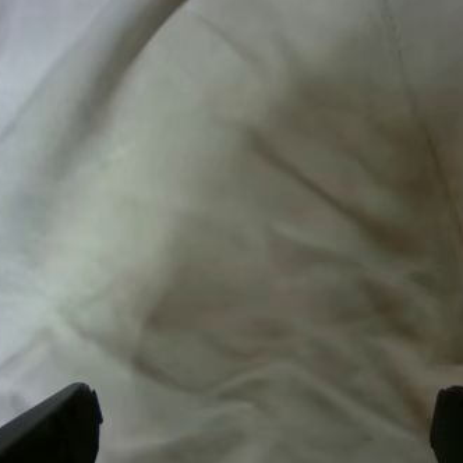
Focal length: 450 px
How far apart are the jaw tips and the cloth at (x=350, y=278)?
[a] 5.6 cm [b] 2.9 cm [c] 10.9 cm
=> [a] 5.6 cm
